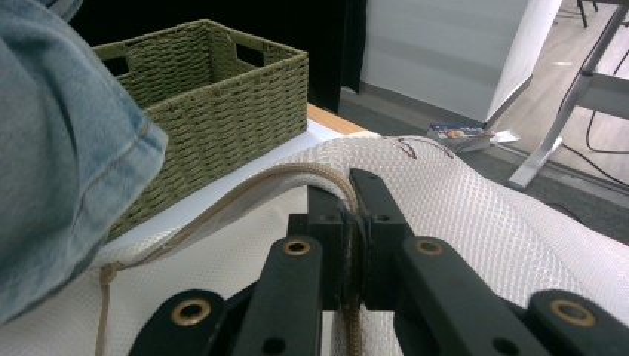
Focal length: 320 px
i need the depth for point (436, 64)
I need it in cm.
Approximately 154.8 cm.
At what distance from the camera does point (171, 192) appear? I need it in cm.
Approximately 36.1 cm.
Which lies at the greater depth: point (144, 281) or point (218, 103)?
Point (218, 103).
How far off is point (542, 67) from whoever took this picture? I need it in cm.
Approximately 214.5 cm.
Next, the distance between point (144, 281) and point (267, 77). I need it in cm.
Approximately 25.2 cm.
